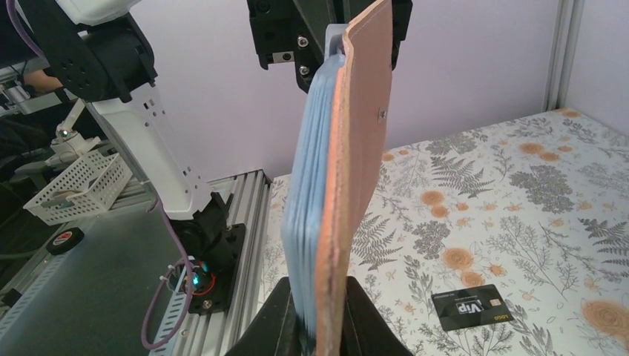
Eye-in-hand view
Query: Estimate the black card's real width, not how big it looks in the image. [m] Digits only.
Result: 0.049
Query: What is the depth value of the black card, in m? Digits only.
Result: 0.410
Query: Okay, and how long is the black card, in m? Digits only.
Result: 0.085
